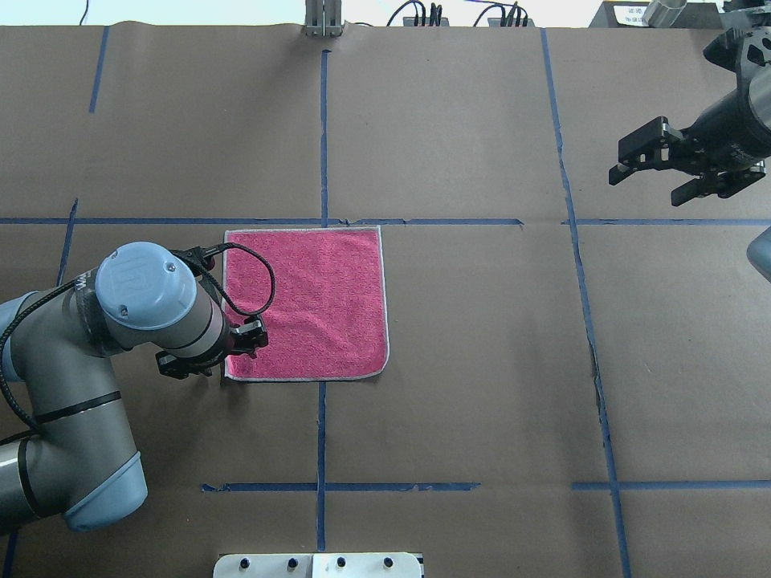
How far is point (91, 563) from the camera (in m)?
0.718
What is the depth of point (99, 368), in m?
0.516
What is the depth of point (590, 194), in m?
0.919
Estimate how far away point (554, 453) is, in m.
0.773
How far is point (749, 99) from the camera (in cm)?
52.8
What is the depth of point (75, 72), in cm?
99.4
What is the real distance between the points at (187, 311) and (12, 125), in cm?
66.9
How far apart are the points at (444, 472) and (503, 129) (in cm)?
57.9
